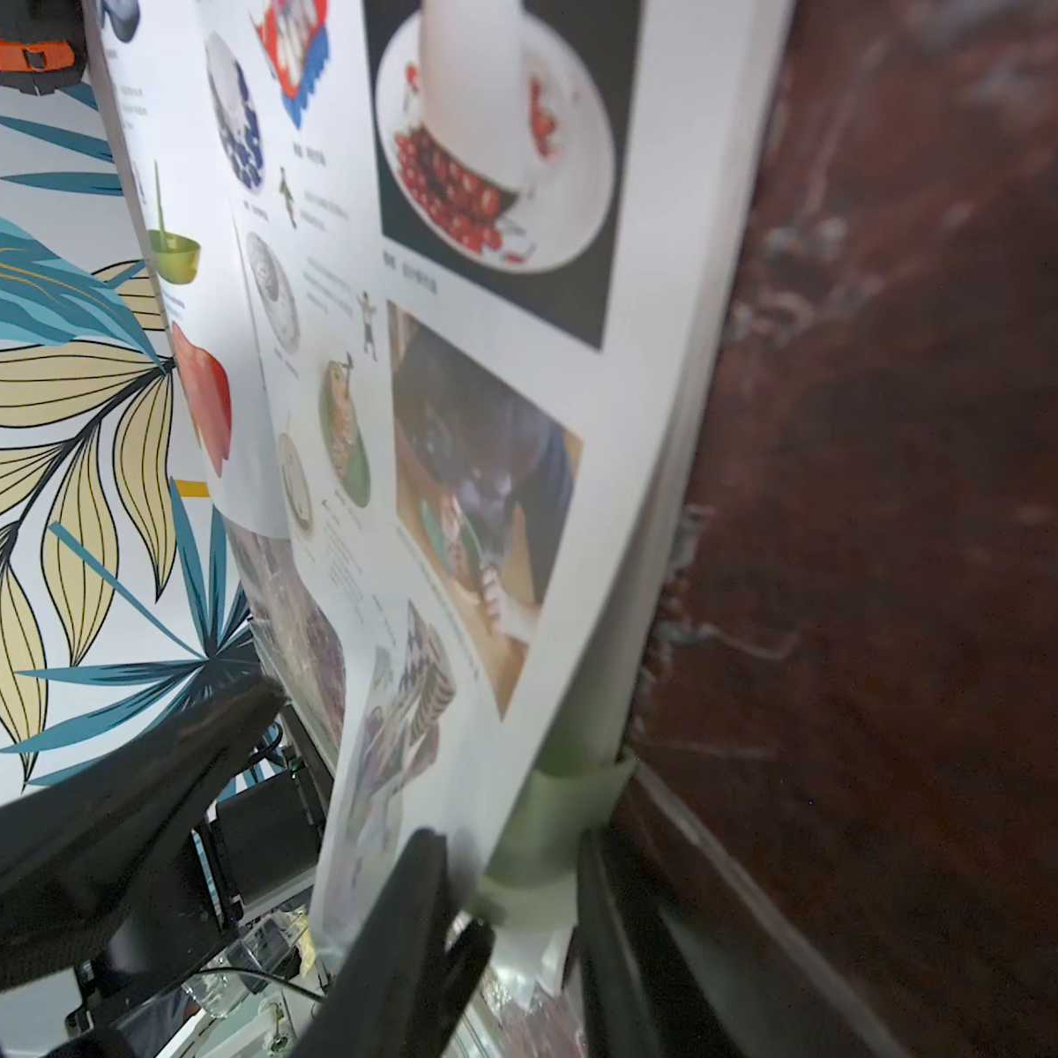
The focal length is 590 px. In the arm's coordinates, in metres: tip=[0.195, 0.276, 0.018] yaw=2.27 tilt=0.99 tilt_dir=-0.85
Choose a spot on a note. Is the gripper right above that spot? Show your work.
Note: at (550, 807)
Where the gripper would land: (516, 858)
Offset right in the picture ≈ 0.005 m
Offset up in the picture ≈ 0.015 m
Picture right, in the arm's axes = (cos(yaw), sin(yaw)) = (cos(2.27), sin(2.27)) = (-0.644, 0.765)
Picture up, in the arm's axes = (-sin(yaw), cos(yaw)) = (-0.765, -0.644)
Move = offset right · picture right + offset up · picture up = 0.005 · (-0.644, 0.765) + 0.015 · (-0.765, -0.644) = (-0.015, -0.006) m
New position = tip + move = (0.195, 0.276) + (-0.015, -0.006) = (0.180, 0.270) m
Distance to move = √((-0.015)² + (-0.006)²) = 0.016 m
Lined up (within 0.02 m)? 0.016 < 0.02, so yes
